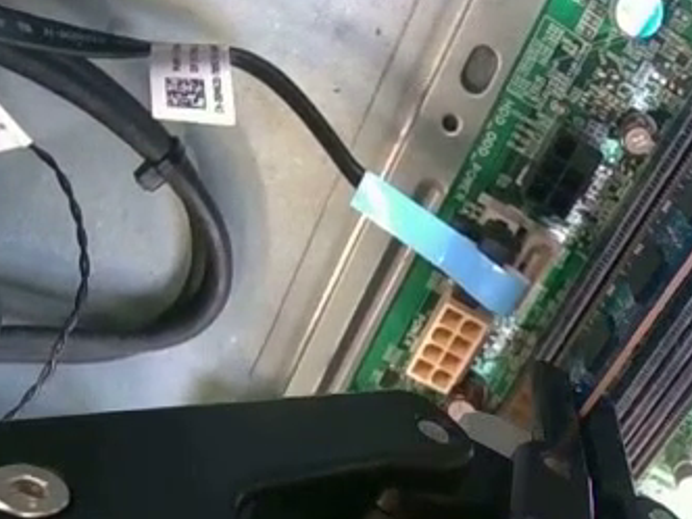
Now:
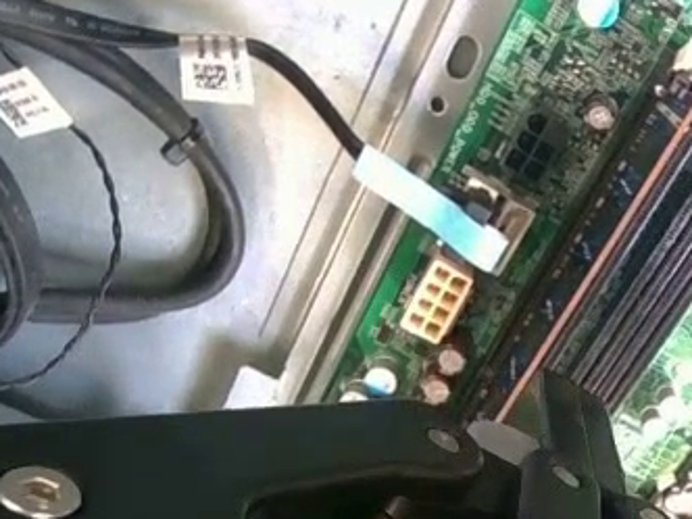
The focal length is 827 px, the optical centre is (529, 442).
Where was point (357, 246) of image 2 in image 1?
[358, 282]
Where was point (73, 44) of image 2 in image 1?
[30, 54]
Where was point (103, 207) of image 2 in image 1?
[70, 237]
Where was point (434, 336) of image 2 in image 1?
[443, 385]
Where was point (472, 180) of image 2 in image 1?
[488, 210]
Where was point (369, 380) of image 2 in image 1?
hidden
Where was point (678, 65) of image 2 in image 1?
out of view
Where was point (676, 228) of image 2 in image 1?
out of view
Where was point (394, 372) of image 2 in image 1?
hidden
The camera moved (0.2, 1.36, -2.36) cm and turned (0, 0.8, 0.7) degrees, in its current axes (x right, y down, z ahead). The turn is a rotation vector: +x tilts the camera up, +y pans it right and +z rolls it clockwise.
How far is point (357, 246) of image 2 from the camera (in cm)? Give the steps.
In image 1: (358, 282)
Lens distortion: small
With the camera's turn undone = (358, 282) rotated by (0, -0.8, -0.7) degrees = (344, 284)
Shift in y = 284 - 246 = 38 px
Pixels from centre = 284 - 442 = -158 px
Depth = (focal length * move down - pixels from centre * move ahead) / shift = (827 * 1.36 - (-158) * (-2.36)) / 38 = (1124.72 - 372.88) / 38 = 751.84 / 38 = 19.8 cm
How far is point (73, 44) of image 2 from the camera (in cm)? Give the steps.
In image 1: (30, 54)
Lens distortion: too large to triangulate
Depth ≈ 16.3 cm
